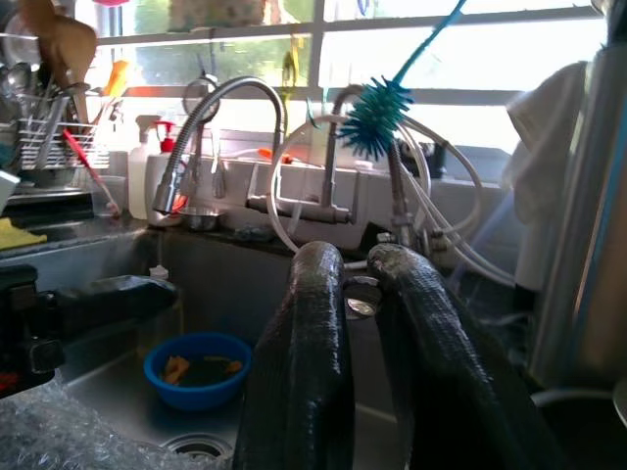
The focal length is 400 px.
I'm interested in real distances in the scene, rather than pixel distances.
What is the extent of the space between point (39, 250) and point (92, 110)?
0.376 meters

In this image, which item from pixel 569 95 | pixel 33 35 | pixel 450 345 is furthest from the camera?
pixel 33 35

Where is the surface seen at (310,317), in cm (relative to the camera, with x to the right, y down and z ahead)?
(0.0, 1.5, 6.5)

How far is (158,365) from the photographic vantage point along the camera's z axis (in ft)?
1.953

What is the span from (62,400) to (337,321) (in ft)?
0.758

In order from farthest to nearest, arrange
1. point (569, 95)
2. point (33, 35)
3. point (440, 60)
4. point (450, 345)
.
point (33, 35) > point (440, 60) > point (569, 95) > point (450, 345)

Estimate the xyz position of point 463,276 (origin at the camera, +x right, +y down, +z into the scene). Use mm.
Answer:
(199, 62, 504)

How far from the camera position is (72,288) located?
0.197 m

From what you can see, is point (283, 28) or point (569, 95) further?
point (283, 28)

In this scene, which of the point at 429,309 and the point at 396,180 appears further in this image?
the point at 396,180

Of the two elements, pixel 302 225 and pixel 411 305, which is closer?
pixel 411 305

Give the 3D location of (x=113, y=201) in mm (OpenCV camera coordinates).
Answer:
(-401, -58, 767)

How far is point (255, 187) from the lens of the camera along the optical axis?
66.9 centimetres

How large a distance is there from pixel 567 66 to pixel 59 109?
30.70 inches

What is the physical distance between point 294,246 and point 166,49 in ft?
1.663

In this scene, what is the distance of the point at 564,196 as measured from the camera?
0.263 m

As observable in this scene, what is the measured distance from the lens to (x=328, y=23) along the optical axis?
617 mm

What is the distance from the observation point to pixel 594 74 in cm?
24.5

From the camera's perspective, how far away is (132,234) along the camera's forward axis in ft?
2.171

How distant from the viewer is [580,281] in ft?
0.812

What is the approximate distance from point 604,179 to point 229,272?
0.552 meters

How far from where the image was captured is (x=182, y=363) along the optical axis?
613mm

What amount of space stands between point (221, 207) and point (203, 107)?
24.3 centimetres
